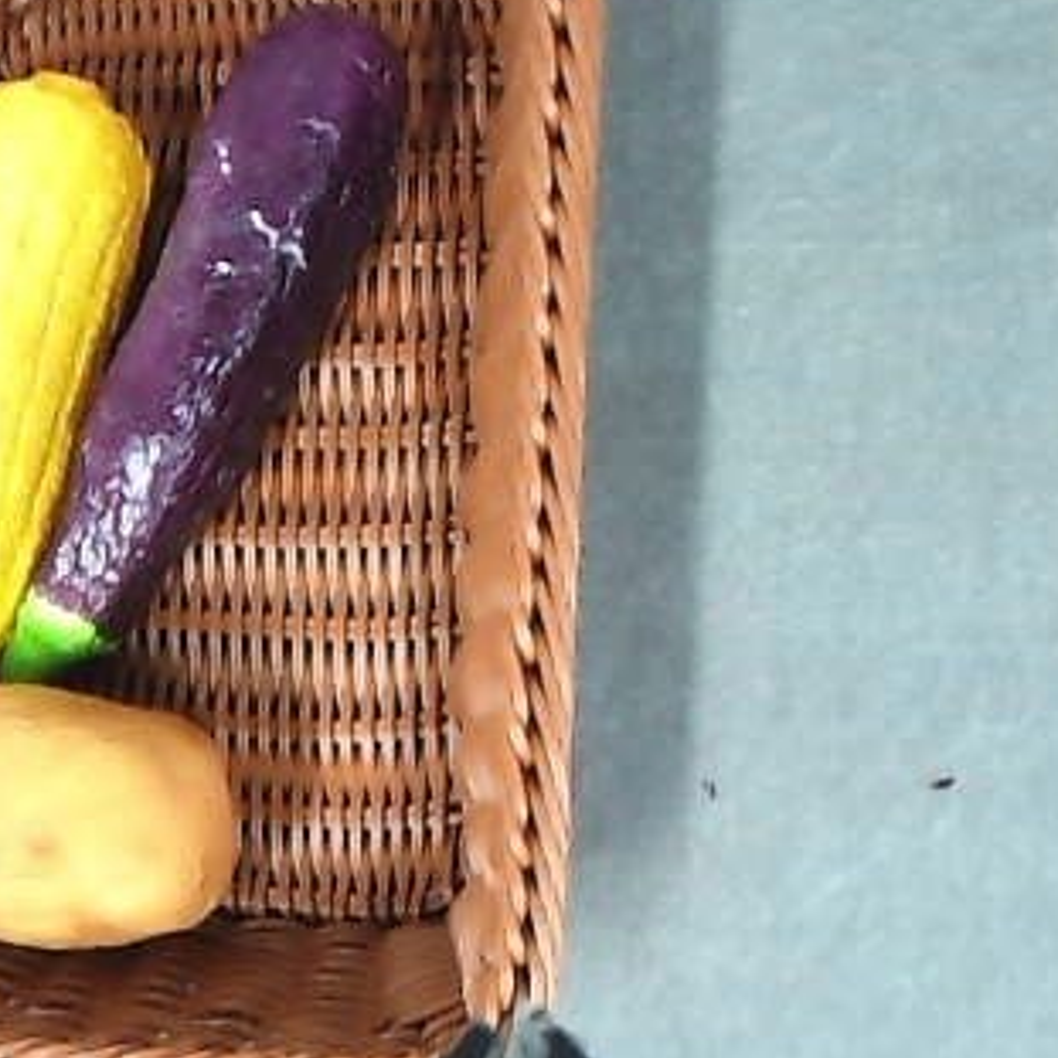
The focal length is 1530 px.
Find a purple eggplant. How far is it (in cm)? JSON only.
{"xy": [294, 151], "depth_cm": 32.0}
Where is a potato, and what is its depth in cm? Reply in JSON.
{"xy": [15, 814], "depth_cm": 31.7}
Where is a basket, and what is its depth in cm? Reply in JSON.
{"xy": [362, 631], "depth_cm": 36.8}
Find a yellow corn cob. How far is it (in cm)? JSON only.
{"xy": [39, 202], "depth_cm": 33.0}
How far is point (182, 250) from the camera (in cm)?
32.8
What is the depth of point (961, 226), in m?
0.354
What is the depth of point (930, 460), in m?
0.356
